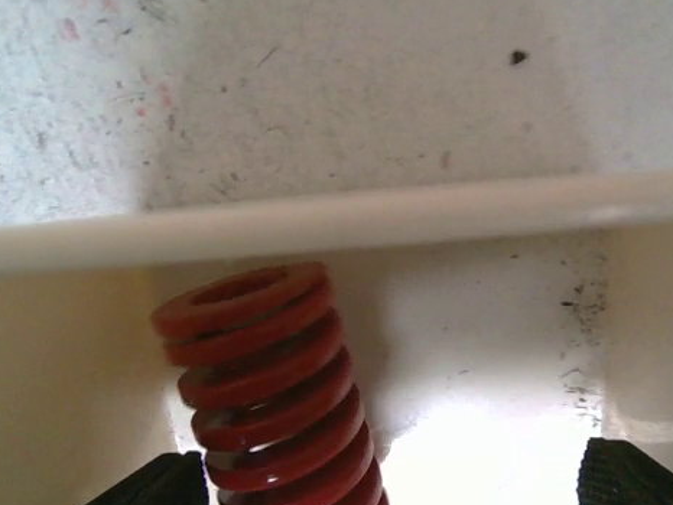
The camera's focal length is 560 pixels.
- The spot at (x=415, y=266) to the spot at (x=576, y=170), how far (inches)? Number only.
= 1.4
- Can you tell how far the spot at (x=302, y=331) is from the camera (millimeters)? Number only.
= 92
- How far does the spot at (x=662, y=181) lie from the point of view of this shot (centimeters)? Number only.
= 10.2
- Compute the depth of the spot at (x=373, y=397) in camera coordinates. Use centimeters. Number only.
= 11.6
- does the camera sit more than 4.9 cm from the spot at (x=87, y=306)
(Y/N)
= Y
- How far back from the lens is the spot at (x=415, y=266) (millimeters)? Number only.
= 111
